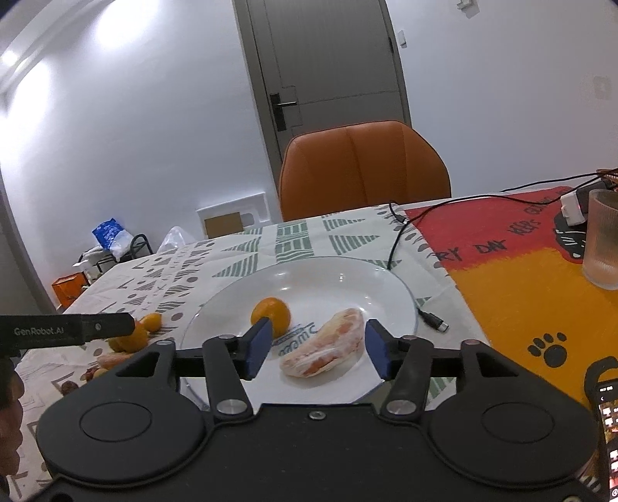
Prompt: In terms of distance to the camera, which is greater: the spot at (222, 171) or the spot at (369, 238)?
Response: the spot at (222, 171)

Prompt: please estimate depth for the spot at (162, 70)
In meters, please. Round it.
Response: 1.3 metres

Prompt: At what distance from the camera does the spot at (236, 184) appear in meters? Round it.
Response: 1.7 metres

Prompt: How much distance separates the camera from the spot at (291, 22) in meters? Round it.
Response: 1.3 metres

Prompt: Which of the spot at (527, 287) and the spot at (287, 50) is at the greater distance from the camera?
Response: the spot at (287, 50)

